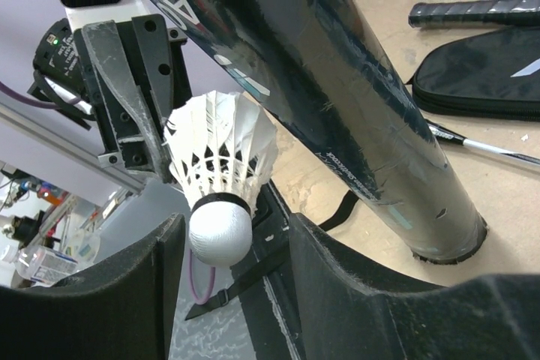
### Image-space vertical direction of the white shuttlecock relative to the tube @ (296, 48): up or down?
down

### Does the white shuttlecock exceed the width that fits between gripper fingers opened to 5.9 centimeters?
no

